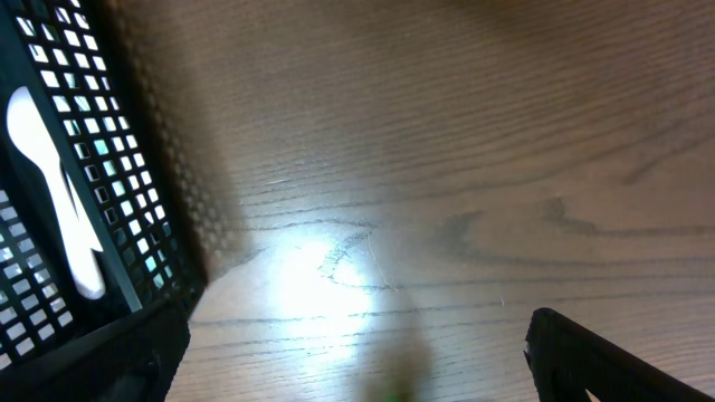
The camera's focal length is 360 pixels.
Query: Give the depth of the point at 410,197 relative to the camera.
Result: Approximately 0.257 m
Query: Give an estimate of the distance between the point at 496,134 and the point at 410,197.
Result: Approximately 0.071 m
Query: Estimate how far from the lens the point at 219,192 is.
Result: Approximately 0.263 m
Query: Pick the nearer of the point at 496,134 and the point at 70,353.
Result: The point at 70,353
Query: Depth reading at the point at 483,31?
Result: Approximately 0.225 m
